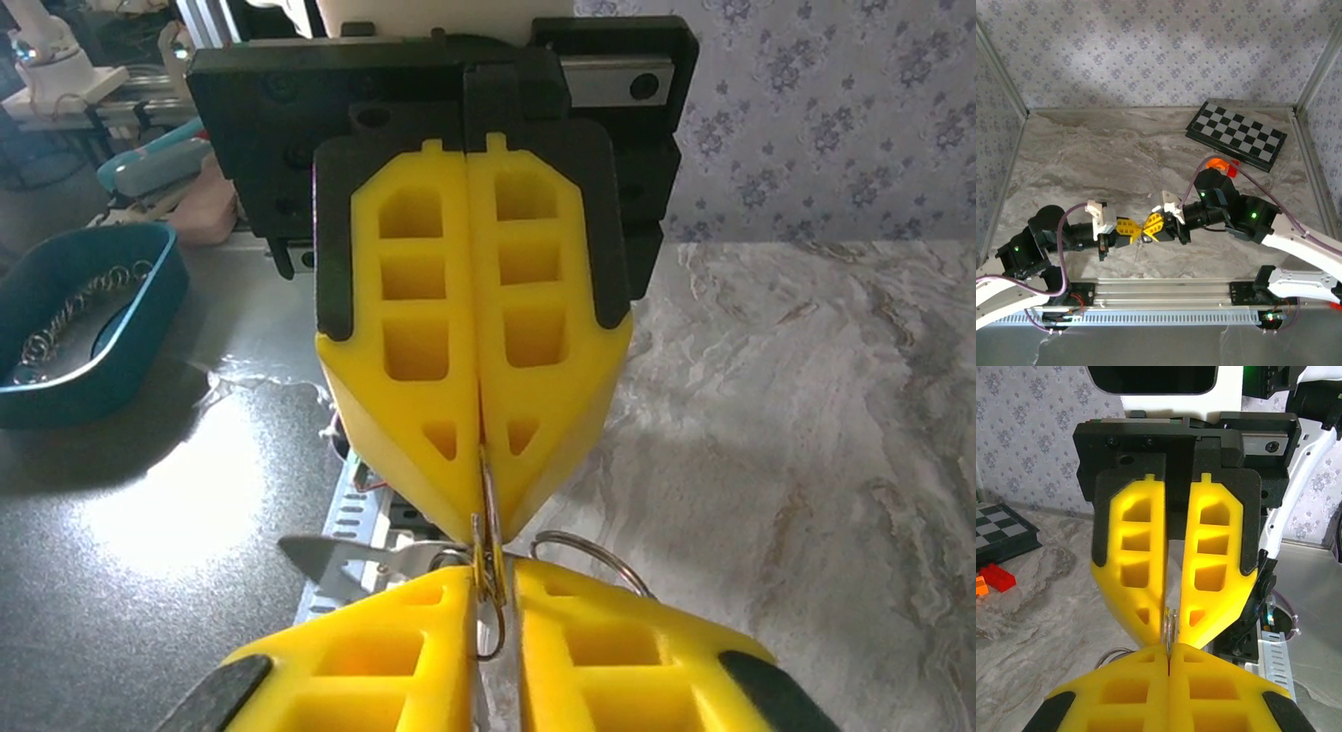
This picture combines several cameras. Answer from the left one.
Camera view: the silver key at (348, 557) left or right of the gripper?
left

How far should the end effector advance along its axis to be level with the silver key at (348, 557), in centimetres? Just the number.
25.3

